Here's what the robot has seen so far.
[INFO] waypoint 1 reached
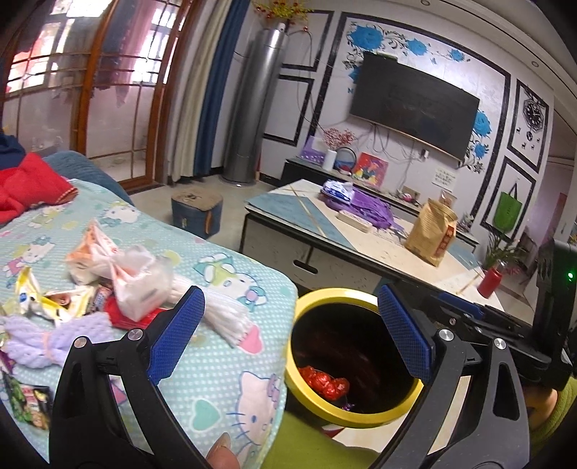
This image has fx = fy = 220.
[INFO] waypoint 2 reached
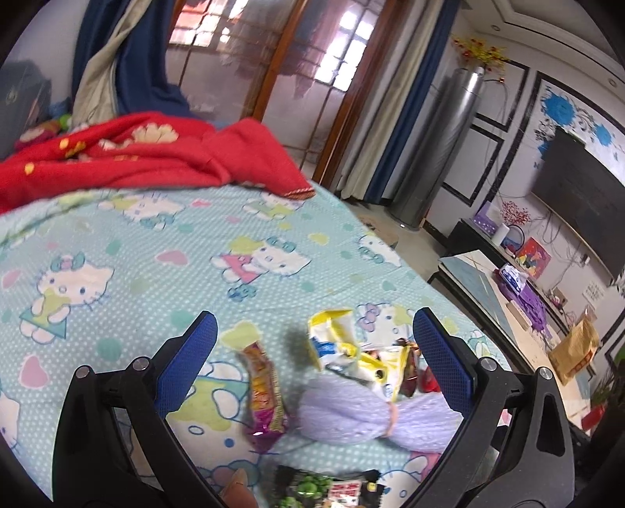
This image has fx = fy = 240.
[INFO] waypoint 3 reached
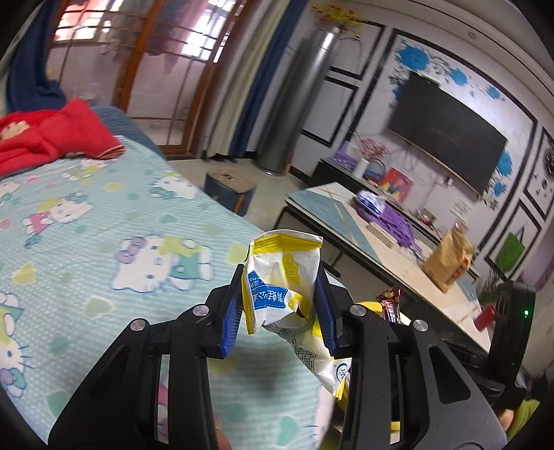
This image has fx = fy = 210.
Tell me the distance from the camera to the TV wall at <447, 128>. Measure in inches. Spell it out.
fifty-seven inches
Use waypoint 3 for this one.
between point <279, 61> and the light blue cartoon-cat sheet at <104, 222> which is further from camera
point <279, 61>
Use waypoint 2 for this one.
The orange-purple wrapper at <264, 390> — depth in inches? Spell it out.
six inches
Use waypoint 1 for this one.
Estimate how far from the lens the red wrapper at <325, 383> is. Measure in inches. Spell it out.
seventeen inches
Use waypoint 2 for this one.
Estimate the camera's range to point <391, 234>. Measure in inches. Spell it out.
fifty-six inches
